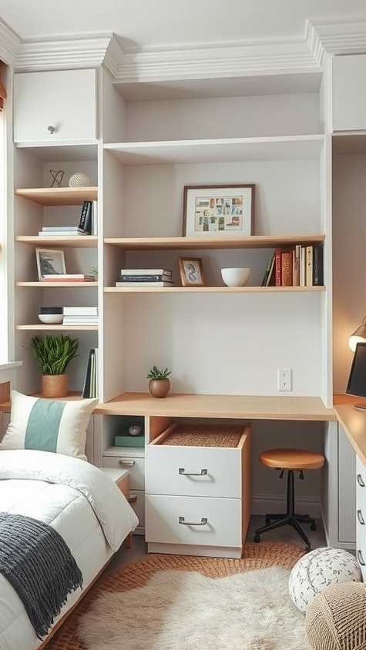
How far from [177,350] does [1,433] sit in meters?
1.09

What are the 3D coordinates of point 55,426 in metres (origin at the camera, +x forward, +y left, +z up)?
(2.94, 0.61, -0.48)

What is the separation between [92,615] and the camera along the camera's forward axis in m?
2.43

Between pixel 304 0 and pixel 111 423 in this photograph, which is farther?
pixel 111 423

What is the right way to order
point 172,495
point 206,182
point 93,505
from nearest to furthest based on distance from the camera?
point 93,505 → point 172,495 → point 206,182

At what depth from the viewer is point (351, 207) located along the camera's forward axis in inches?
134

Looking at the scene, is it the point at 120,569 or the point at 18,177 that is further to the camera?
the point at 18,177

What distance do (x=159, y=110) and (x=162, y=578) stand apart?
2.59 meters

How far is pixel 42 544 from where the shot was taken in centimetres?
205

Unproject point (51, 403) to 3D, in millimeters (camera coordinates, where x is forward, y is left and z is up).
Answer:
(3008, 638, -383)

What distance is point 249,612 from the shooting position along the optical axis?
2.43 metres

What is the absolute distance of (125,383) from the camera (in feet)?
12.2

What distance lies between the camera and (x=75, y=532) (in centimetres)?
230

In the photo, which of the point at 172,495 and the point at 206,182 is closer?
the point at 172,495

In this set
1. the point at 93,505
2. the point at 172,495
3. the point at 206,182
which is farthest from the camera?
the point at 206,182

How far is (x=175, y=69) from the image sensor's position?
130 inches

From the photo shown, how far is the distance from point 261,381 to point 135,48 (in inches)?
77.0

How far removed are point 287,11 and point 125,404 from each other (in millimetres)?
2104

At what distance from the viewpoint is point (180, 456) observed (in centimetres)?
304

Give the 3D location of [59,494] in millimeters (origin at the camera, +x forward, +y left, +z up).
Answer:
(2423, 481, -663)

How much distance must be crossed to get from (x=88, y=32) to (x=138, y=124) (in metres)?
0.68

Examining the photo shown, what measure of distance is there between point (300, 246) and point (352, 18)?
1.13m

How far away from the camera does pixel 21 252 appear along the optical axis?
3.49m
